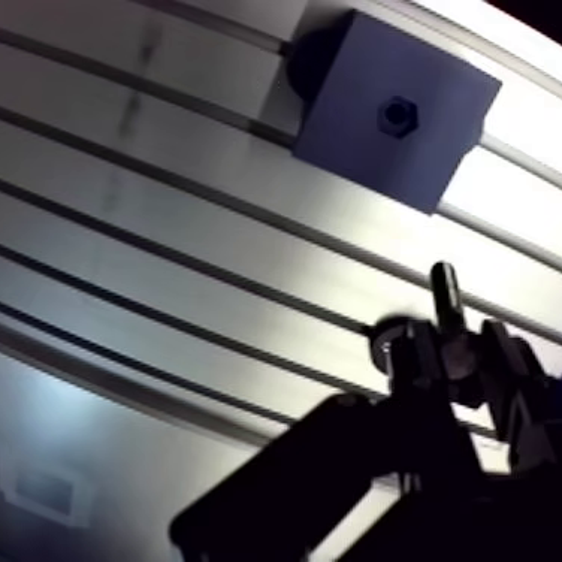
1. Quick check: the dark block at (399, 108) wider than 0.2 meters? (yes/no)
no
